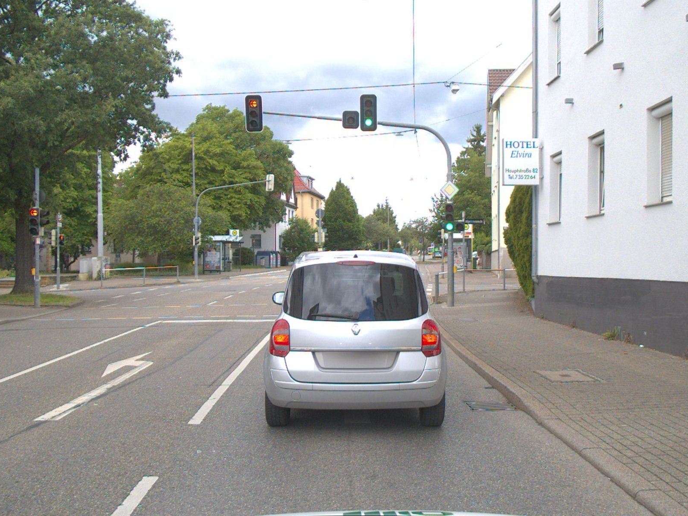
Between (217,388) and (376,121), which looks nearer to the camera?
(217,388)

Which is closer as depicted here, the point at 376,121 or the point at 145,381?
the point at 145,381

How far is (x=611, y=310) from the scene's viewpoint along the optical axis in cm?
1195

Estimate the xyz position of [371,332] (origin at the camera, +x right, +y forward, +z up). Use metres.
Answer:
(0.24, 6.03, -0.62)

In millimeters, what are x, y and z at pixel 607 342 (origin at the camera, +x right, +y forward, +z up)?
(4303, 11232, -1311)

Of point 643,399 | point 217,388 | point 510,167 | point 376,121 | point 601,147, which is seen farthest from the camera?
point 376,121

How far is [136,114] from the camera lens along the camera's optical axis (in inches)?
1052

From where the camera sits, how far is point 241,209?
61840 mm

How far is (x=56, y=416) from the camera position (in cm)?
679

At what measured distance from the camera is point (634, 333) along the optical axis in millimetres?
11030

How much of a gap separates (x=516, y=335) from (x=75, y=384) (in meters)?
7.51

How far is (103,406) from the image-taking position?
729 cm

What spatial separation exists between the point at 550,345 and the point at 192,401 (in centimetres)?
614

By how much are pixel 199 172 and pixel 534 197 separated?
159ft

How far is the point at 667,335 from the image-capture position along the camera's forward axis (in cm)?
999

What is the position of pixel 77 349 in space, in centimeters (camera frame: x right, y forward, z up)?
(-463, 1221, -152)

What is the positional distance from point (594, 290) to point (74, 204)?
51.3 m

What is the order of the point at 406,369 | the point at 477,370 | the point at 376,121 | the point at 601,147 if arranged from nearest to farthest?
the point at 406,369 → the point at 477,370 → the point at 601,147 → the point at 376,121

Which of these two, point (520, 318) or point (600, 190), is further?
point (520, 318)

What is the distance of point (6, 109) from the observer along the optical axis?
19924 mm

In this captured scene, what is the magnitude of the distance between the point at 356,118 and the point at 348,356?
15.8 metres

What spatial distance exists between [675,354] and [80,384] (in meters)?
7.99

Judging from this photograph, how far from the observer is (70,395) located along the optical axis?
795 centimetres
